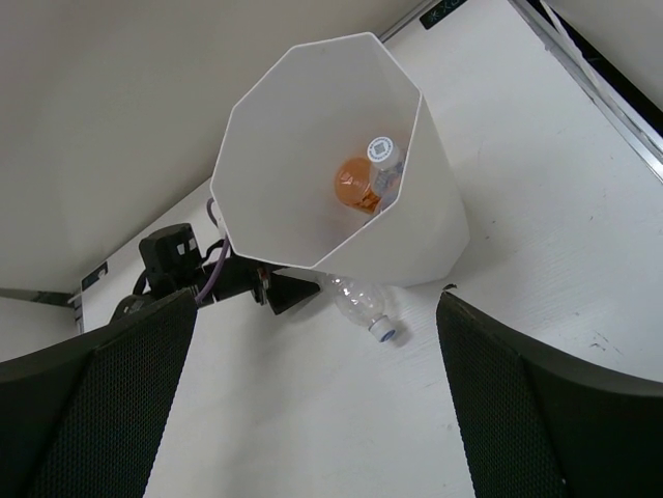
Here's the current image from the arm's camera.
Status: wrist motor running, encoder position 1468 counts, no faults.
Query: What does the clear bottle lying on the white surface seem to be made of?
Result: It seems to be made of transparent plastic.
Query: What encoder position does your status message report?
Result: The reported encoder position is 1468 counts.
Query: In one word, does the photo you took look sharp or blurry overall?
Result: Sharp
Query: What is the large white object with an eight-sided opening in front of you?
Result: It is a white bin.
Query: Work out whether the point at (135, 89) or the bin at (321, 166) is the more distant one.
Result: The point at (135, 89).
